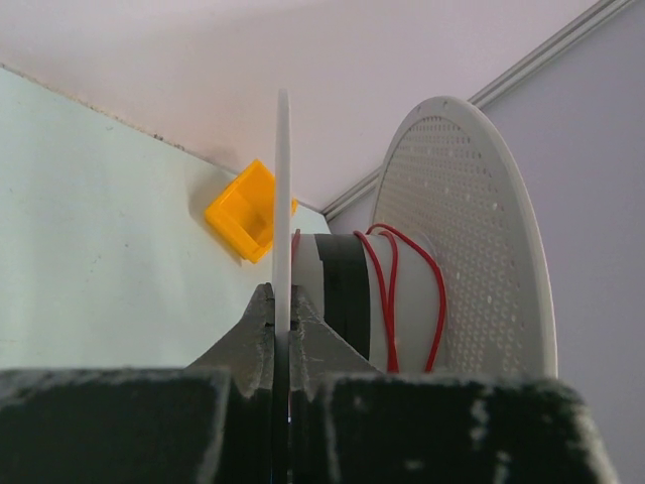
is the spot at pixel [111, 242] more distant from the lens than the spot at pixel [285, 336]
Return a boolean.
true
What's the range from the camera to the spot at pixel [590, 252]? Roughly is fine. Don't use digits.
thirty-two inches
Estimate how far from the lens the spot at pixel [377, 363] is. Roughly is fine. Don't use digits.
six inches
